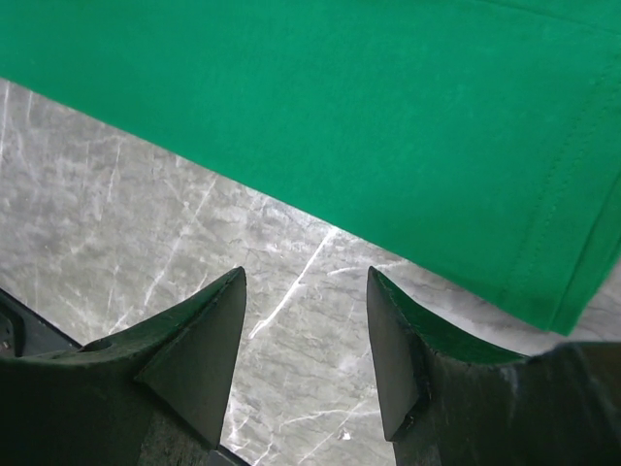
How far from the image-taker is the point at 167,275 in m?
0.268

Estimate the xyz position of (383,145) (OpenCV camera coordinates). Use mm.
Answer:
(30, -39, 175)

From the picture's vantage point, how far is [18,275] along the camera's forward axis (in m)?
0.367

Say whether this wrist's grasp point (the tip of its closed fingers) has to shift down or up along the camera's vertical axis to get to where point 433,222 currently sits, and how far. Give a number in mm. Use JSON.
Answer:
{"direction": "up", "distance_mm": 22}

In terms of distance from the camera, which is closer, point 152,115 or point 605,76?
point 605,76

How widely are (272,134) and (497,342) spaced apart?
15.0 centimetres

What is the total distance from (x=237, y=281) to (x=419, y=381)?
8.0 cm

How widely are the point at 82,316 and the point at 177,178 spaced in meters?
0.182

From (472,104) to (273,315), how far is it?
157 mm

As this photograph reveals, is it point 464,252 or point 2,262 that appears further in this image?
point 2,262

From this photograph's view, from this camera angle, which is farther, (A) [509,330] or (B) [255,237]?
(B) [255,237]

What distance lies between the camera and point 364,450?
0.224 metres

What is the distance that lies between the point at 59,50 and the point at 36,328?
26.7cm

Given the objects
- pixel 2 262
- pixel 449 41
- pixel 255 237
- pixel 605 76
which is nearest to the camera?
pixel 605 76

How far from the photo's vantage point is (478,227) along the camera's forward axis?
163 millimetres

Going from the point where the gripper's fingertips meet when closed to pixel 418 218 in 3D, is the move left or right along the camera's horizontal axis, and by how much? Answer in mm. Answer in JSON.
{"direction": "right", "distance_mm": 51}

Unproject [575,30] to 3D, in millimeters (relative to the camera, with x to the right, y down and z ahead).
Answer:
(91, -71, 133)

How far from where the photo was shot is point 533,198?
15.1cm

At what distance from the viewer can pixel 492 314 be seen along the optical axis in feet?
0.567

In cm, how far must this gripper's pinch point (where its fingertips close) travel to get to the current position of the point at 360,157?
6.7

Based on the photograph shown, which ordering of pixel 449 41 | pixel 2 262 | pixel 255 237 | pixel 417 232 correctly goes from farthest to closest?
pixel 2 262 > pixel 255 237 > pixel 417 232 > pixel 449 41

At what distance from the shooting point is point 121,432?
6.2 centimetres

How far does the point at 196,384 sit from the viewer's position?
90 mm

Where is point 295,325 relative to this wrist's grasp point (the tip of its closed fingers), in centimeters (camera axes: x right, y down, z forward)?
(-0.8, 3.8, 7.7)

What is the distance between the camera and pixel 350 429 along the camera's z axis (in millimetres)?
225

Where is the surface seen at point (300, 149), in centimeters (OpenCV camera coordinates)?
(-0.9, -4.2, 19.4)
